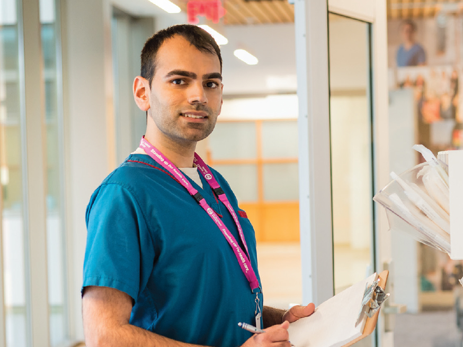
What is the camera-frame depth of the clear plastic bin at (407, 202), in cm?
119.1
